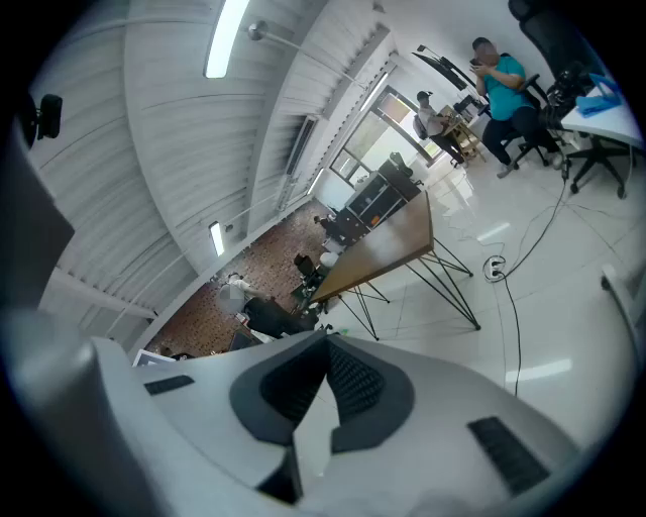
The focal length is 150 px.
Operator: How far away does pixel (451, 219) sit from the point where this was shot?
Robot: It's about 1.37 m away.
Operator: What distance separates pixel (390, 145) from the camera?
Robot: Pixel (390, 145) sits about 3.48 m away.
Operator: Let me know the depth of pixel (202, 250).
Robot: Close to 2.60 m.
Operator: Does the camera see pixel (235, 179) from a shorter distance than pixel (304, 248)? Answer yes or no.
Robot: yes
